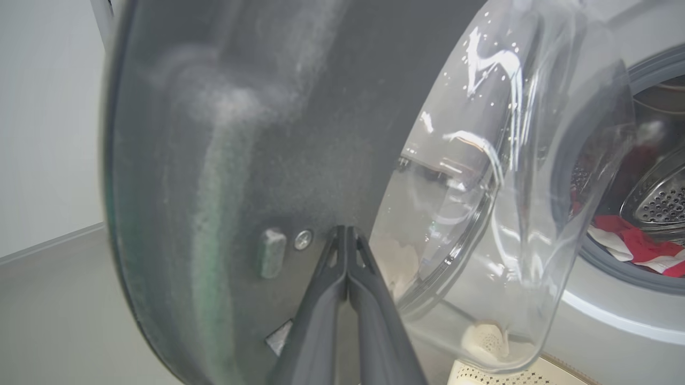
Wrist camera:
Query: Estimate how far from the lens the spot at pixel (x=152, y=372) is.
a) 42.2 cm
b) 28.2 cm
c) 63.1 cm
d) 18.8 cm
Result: a
